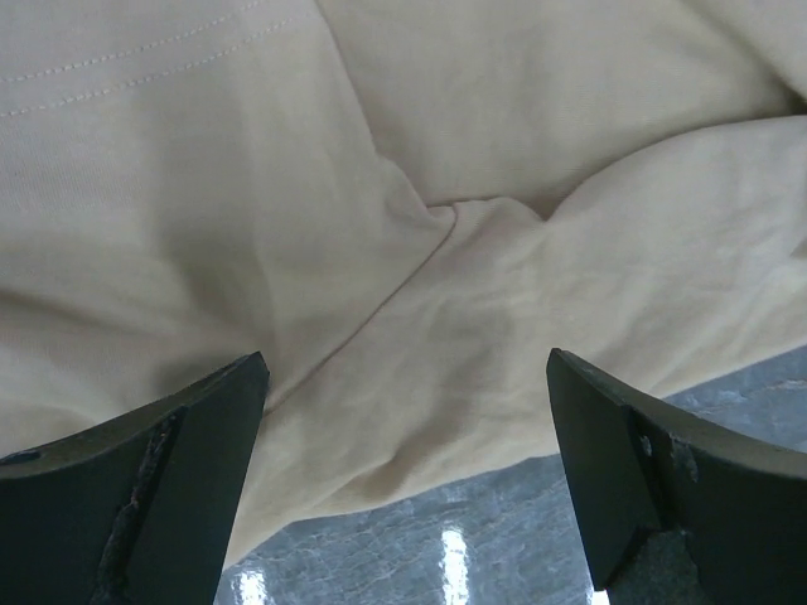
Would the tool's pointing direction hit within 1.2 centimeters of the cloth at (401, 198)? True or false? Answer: False.
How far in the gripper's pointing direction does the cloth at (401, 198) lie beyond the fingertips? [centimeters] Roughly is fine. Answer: Approx. 5 centimeters.
